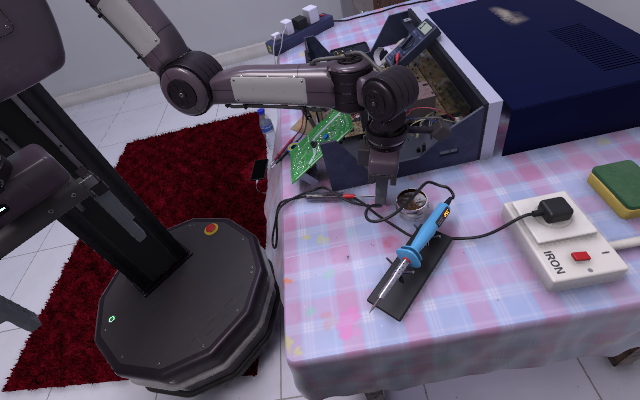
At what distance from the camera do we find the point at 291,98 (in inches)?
22.30

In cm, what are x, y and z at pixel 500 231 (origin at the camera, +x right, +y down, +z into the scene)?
(30.1, 5.3, 57.1)

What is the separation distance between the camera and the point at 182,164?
1.865 metres

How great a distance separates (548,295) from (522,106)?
0.323 meters

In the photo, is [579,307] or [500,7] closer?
[579,307]

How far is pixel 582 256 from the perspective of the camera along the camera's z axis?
472 mm

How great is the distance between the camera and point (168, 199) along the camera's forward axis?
5.558ft

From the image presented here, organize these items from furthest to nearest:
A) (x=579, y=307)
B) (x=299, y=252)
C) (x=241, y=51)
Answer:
1. (x=241, y=51)
2. (x=299, y=252)
3. (x=579, y=307)

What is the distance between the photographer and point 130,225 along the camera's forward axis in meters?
0.360

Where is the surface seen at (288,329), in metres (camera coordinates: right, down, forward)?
(-0.049, 0.203, 0.536)

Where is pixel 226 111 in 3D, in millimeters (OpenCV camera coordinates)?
(-596, -564, 2180)

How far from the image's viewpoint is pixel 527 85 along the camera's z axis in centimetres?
63.7

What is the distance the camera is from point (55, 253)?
1622mm

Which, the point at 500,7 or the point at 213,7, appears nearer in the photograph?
the point at 500,7

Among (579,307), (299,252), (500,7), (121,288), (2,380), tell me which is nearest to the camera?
(579,307)

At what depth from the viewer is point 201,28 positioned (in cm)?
246.1

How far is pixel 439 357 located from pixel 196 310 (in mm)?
673

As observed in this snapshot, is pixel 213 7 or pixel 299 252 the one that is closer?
pixel 299 252

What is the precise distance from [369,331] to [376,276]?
0.301ft

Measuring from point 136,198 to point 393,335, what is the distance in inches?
28.43

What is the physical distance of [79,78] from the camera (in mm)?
2639

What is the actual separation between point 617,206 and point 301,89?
0.534 meters

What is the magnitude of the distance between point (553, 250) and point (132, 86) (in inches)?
119.23
